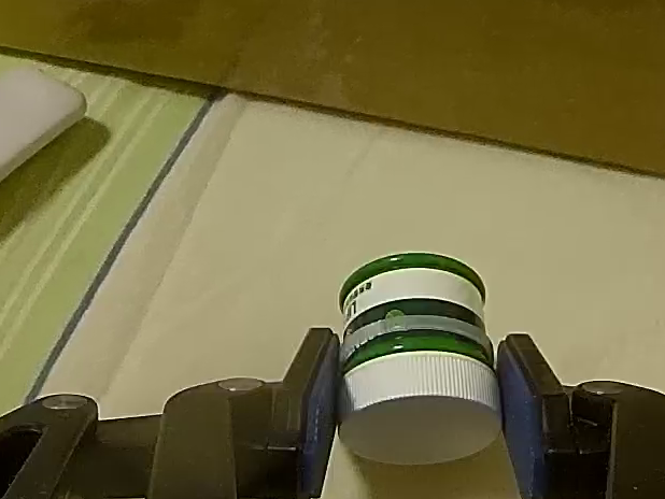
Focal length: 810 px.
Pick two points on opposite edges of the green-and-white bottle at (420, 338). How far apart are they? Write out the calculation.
Real size ≈ 3.8 cm
Edge pixels: (420, 253), (420, 466)
Apparent size = 466 - 253 = 213 px
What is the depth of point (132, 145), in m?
0.243
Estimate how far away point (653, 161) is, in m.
0.223
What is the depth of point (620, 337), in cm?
19.2
